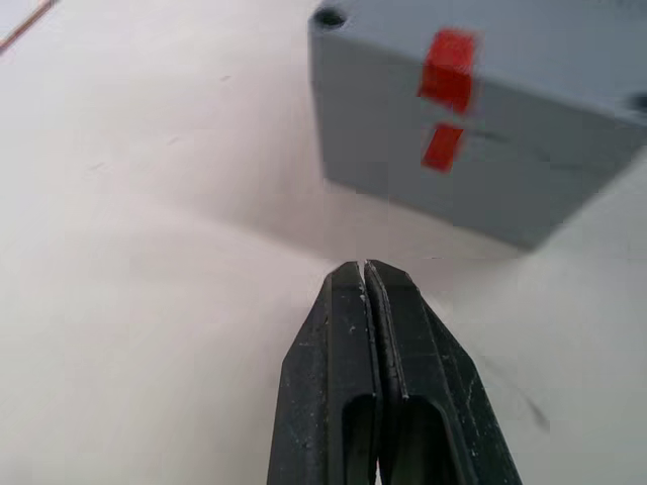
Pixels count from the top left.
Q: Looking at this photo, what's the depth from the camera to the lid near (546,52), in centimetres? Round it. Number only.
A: 8
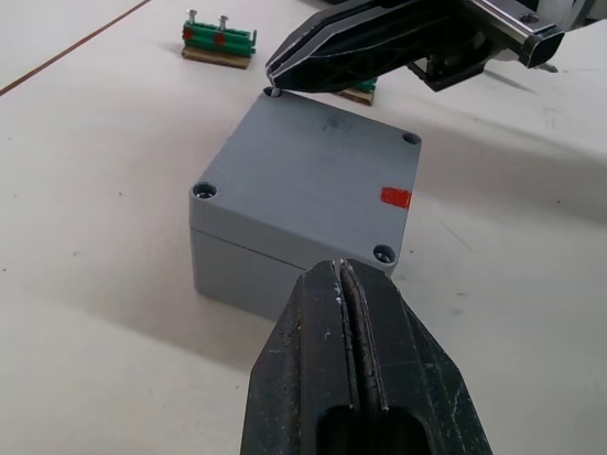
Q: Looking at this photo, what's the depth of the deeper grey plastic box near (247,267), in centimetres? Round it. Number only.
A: 15
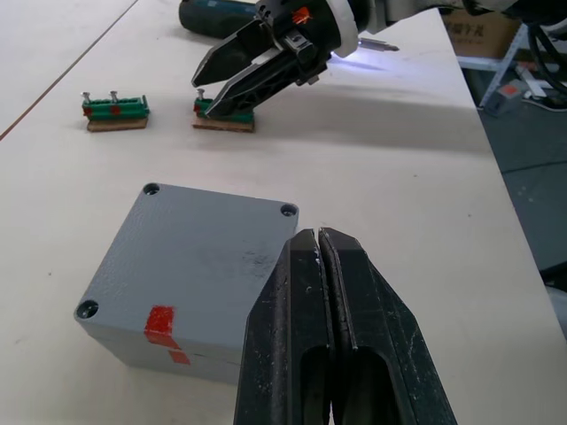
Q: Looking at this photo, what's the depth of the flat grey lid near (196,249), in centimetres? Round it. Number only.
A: 15
